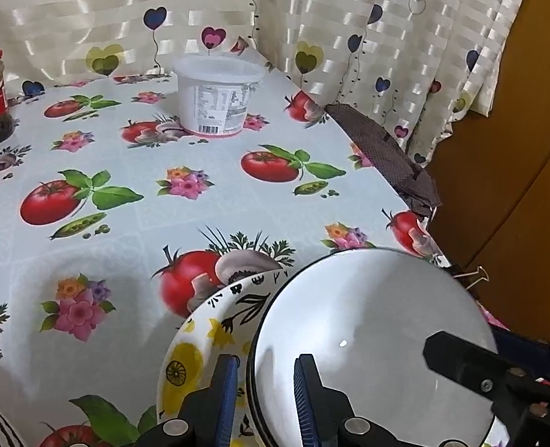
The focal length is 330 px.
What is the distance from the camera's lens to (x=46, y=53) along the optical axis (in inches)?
16.05

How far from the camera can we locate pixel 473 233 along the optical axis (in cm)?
89.0

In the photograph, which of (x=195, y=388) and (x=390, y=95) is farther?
(x=390, y=95)

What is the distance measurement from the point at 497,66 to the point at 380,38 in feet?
1.181

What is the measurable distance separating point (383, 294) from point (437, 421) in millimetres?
74

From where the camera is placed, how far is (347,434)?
6.7cm

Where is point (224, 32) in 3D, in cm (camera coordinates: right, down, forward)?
(-9.3, -38.6, 56.2)

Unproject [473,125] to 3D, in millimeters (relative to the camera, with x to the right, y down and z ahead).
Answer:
(590, -321, 819)

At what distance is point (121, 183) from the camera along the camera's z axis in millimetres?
308

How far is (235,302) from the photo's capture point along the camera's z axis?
18.6 cm

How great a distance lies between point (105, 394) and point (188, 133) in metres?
0.334

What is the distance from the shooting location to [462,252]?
3.073 feet

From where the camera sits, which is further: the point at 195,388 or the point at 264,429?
the point at 195,388

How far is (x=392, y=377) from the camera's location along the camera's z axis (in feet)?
0.502

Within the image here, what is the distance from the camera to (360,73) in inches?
30.48

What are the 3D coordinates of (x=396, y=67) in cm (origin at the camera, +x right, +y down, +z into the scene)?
(32.7, -43.9, 77.8)

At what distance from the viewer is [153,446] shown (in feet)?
0.199

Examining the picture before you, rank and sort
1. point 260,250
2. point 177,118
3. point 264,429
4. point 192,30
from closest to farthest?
point 264,429, point 260,250, point 177,118, point 192,30

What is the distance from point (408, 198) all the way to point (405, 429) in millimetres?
646

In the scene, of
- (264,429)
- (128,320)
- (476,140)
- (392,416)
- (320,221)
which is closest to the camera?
(264,429)

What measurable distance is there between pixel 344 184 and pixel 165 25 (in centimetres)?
43.9

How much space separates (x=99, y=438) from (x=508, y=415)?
20.9 cm
